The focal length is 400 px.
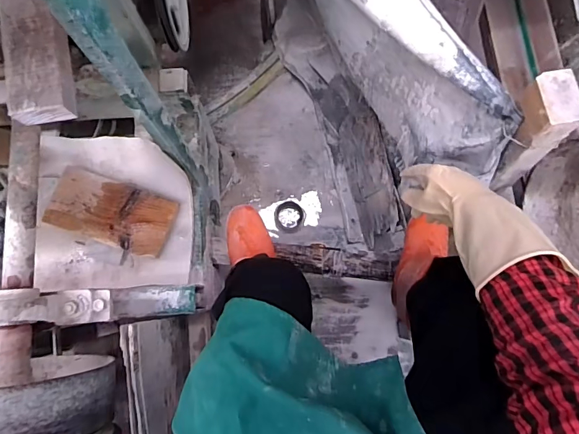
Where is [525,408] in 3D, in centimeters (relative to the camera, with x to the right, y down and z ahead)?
(18.2, 14.8, 30.9)

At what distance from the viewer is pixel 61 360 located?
2.172 feet

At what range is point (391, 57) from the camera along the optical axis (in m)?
0.78

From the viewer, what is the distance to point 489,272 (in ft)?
1.28

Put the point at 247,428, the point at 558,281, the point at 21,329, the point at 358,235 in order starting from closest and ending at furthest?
1. the point at 558,281
2. the point at 247,428
3. the point at 21,329
4. the point at 358,235

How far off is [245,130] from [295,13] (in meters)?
0.38

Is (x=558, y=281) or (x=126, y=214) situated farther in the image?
(x=126, y=214)

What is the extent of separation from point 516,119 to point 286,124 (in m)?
0.78

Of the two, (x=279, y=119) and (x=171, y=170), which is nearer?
(x=171, y=170)

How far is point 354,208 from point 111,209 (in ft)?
2.29

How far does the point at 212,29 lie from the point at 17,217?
0.99m

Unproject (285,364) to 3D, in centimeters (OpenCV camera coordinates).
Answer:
(-0.5, 17.1, 46.4)

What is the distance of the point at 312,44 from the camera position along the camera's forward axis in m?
1.24

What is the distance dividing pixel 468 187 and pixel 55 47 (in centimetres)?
53.0

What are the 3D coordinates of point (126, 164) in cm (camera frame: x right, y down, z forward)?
(-32.9, -10.6, 81.1)

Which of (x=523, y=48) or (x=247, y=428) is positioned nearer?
(x=247, y=428)

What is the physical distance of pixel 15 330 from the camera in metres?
0.54

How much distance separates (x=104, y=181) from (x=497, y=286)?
0.70 metres

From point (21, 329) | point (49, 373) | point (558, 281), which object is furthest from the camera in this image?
point (49, 373)

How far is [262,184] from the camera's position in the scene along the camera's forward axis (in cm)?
122.4

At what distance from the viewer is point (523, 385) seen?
0.33 metres

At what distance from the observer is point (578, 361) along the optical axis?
302 millimetres

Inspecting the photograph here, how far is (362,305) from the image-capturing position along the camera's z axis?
1.15 metres
